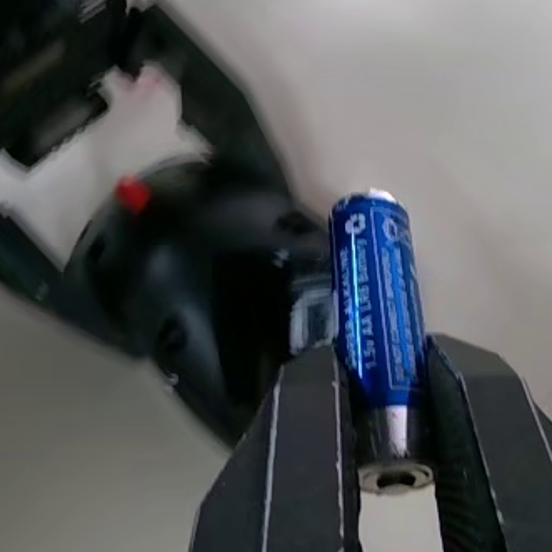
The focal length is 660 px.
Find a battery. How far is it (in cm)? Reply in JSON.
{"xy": [379, 342], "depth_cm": 9.4}
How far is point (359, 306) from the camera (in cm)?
9.9
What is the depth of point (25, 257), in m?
0.165
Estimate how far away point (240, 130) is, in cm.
18.5
